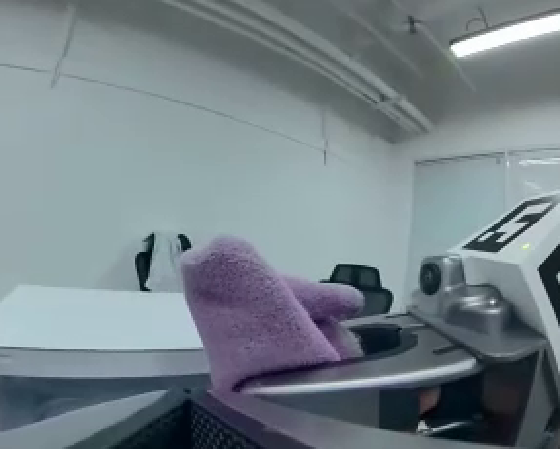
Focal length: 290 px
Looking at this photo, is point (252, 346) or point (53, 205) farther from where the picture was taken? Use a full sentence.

Between point (252, 346) and point (53, 205), the greater distance from the camera belongs to point (53, 205).

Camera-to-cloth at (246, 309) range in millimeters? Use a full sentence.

In camera coordinates, the cloth at (246, 309) has a depth of 123 millimetres.

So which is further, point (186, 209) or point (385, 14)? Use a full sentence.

Between point (186, 209) and point (385, 14), the object deeper in the scene is point (385, 14).

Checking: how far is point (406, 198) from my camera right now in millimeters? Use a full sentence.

From where the picture was taken, point (406, 198) is about 3855 millimetres away.

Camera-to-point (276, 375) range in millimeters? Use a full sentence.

Point (276, 375) appears at a camera distance of 123 millimetres.

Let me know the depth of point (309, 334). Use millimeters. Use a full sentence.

The estimated depth of point (309, 334) from the camera is 129 millimetres.

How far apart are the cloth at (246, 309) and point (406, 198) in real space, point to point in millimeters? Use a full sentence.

The distance of the cloth at (246, 309) from point (406, 198) is about 4088 millimetres.

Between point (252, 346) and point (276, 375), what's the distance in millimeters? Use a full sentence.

As the crow flies, point (252, 346) to point (276, 375) is 18 millimetres.

